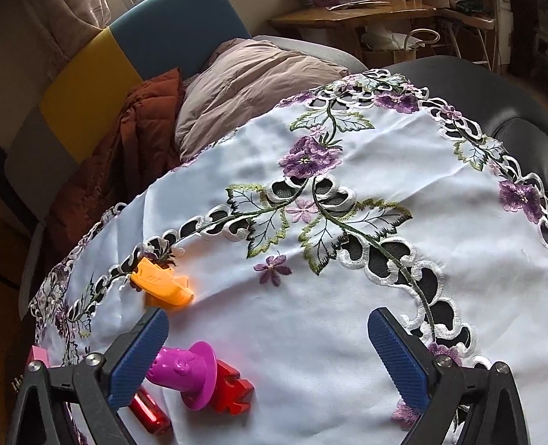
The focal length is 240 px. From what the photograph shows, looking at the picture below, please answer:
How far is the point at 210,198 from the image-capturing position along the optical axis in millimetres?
264

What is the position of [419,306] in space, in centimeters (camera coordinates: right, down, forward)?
(10.0, 5.6, 13.7)

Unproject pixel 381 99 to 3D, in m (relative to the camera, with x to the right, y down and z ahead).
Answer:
(0.138, -0.161, 0.262)

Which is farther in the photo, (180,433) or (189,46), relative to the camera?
(189,46)

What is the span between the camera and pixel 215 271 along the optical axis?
8.20 inches

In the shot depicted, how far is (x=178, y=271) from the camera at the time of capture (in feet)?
0.730

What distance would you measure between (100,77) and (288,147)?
2.437 feet

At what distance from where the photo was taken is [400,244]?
166 mm

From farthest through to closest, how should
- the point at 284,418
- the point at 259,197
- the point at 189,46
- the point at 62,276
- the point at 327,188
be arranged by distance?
the point at 189,46 > the point at 62,276 > the point at 259,197 > the point at 327,188 > the point at 284,418

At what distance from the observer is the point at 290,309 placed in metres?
0.170

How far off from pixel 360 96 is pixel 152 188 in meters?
0.317

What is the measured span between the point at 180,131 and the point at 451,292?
1.710 feet

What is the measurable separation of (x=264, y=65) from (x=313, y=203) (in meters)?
0.338

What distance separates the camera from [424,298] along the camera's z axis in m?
0.138

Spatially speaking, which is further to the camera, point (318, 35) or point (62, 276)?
point (318, 35)

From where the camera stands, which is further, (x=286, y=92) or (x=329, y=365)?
(x=286, y=92)

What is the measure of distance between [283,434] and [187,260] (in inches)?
7.03

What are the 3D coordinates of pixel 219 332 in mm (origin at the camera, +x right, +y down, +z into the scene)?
(-44, 89, 177)

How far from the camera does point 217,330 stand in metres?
0.179

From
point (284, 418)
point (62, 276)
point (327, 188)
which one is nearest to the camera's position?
point (284, 418)

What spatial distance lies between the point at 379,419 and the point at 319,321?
0.277 feet

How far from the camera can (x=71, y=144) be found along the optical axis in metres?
0.600

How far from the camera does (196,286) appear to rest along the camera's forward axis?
20.6cm
